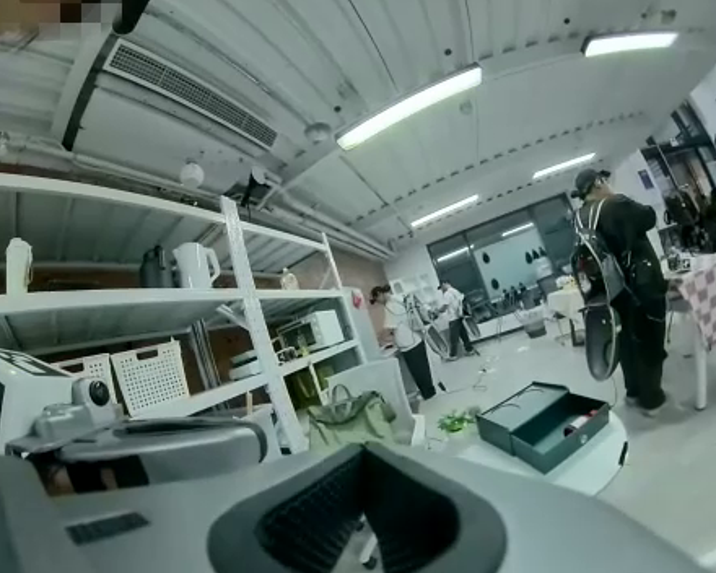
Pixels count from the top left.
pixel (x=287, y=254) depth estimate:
6.5 feet
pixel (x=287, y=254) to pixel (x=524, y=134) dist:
11.4 feet
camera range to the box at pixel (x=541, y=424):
1.5 feet
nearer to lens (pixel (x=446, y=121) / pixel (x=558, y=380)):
pixel (x=558, y=380)
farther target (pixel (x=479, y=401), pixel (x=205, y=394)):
pixel (x=479, y=401)
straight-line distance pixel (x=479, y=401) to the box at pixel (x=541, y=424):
6.6 feet
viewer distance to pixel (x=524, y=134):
9.1 feet
